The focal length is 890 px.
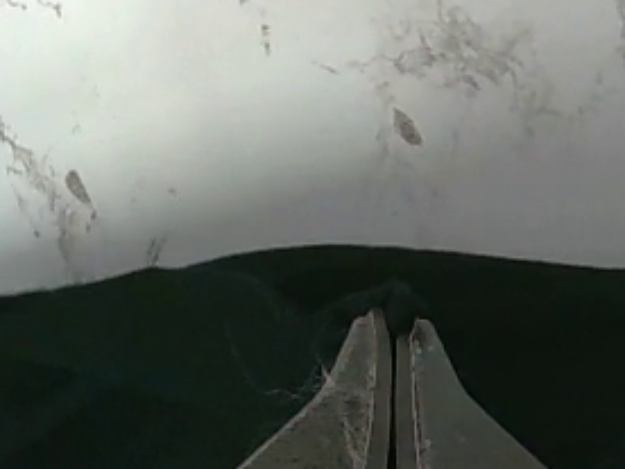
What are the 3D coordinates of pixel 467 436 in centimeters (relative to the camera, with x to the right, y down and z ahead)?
(1.7, 2.1, 9.3)

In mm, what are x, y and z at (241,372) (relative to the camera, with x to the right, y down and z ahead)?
(-22, 44, 285)

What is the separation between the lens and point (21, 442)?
1.107ft

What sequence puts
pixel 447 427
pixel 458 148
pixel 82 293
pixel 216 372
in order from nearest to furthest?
pixel 447 427
pixel 458 148
pixel 216 372
pixel 82 293

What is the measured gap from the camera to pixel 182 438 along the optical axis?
304mm

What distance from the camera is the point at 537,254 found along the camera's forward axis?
24.5cm

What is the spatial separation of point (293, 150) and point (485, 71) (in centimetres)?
6.7

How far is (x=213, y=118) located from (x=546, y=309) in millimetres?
125

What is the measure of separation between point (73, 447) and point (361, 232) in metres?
0.138

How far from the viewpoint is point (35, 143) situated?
0.331 metres

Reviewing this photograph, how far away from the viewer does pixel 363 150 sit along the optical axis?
0.878 ft

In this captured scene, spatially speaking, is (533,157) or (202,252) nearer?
(533,157)

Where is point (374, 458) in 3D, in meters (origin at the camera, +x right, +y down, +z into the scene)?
(0.006, 0.022, 0.089)

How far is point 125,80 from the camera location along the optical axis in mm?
308

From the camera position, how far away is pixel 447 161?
255 mm

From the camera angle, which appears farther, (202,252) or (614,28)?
(202,252)

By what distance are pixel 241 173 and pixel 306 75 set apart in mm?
39

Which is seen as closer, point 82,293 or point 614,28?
point 614,28

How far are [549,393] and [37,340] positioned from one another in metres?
0.183

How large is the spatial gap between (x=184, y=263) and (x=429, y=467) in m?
0.227

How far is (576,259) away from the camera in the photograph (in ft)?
0.789

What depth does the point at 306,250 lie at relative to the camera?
0.919ft

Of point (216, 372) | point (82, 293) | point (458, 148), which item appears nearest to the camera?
point (458, 148)
